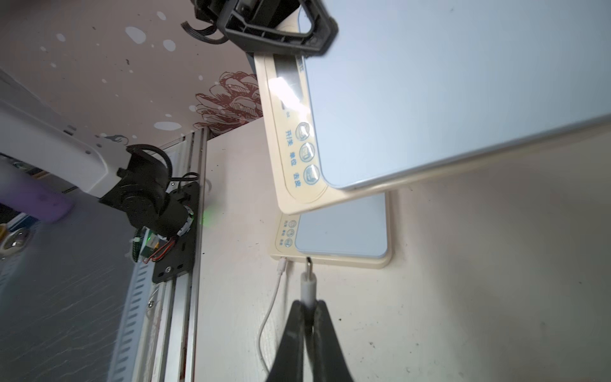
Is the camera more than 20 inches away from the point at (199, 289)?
No
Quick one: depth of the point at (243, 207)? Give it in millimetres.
That's 412 millimetres.
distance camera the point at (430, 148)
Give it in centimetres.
Maybe 9.5 centimetres.
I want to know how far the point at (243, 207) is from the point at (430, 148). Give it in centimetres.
Around 36.7 centimetres, point to point.
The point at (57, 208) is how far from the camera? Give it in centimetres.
Roughly 53.6 centimetres.
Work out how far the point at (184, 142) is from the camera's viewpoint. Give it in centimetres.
I'd estimate 61.0 centimetres.
